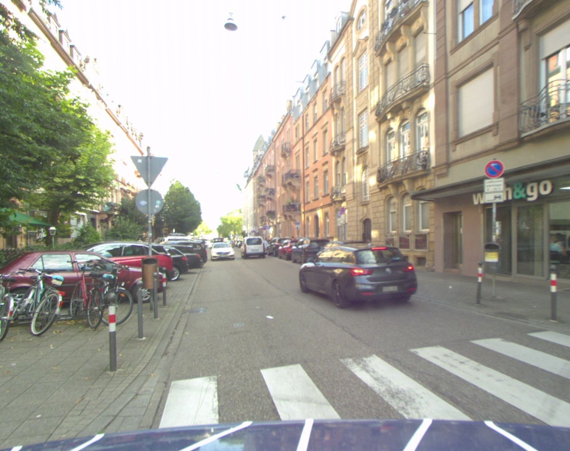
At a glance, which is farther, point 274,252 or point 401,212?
point 274,252

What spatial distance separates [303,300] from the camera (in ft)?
31.6

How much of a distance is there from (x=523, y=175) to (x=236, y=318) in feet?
24.8

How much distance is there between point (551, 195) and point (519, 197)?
207 centimetres

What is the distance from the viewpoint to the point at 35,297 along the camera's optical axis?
6.80 metres

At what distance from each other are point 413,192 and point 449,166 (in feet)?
8.97

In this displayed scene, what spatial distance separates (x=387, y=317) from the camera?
7.09m

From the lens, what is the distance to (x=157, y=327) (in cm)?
715

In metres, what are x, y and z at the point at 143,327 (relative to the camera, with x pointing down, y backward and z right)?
(2.06, -7.17, -2.81)

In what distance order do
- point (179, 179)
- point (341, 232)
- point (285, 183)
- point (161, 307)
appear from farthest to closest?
point (179, 179) → point (285, 183) → point (341, 232) → point (161, 307)

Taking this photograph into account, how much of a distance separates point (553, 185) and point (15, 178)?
1258cm

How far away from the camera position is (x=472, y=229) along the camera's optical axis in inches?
464

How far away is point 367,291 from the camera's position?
6649 mm

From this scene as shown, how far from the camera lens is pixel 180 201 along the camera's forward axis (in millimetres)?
65374

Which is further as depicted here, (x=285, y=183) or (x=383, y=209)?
(x=285, y=183)

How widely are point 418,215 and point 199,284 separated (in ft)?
33.3

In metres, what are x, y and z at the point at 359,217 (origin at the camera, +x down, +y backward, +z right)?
(-0.47, -22.24, 4.85)

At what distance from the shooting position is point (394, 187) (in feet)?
56.1

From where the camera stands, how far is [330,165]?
27.7 meters

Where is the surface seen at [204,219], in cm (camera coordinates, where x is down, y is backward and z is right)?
(-117, -7483, -1651)

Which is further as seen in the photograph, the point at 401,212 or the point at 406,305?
the point at 401,212

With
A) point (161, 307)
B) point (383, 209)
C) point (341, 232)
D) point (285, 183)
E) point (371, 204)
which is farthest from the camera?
point (285, 183)

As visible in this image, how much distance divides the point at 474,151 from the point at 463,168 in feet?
2.39
